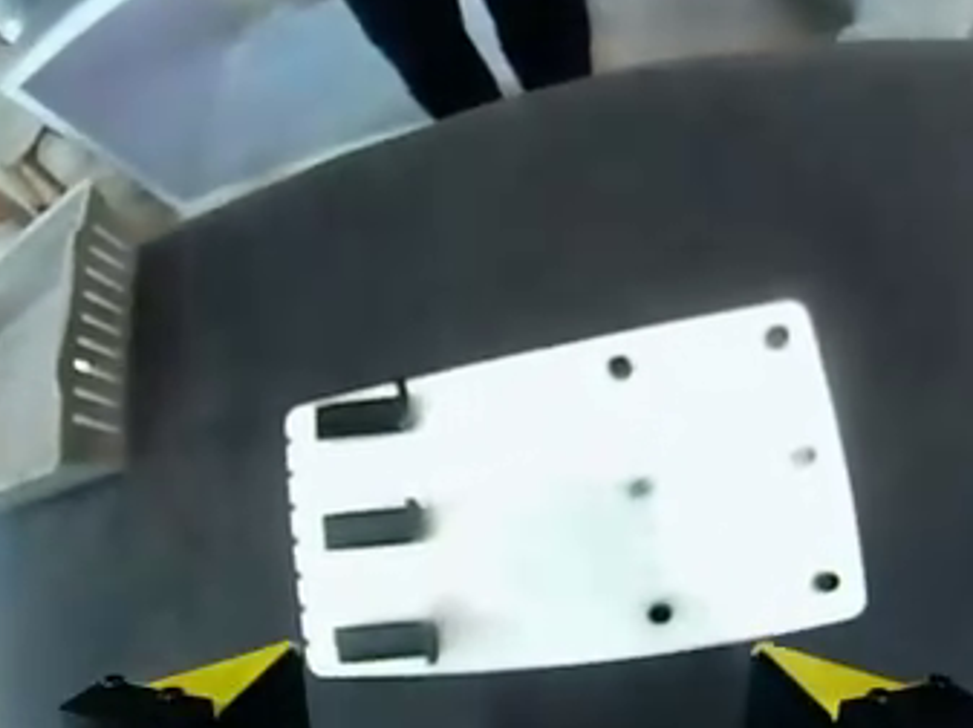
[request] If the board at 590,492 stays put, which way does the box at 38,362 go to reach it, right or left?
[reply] right
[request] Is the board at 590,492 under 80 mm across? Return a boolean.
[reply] False
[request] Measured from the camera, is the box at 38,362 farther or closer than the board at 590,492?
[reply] farther
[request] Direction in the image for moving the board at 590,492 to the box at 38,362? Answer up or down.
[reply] up
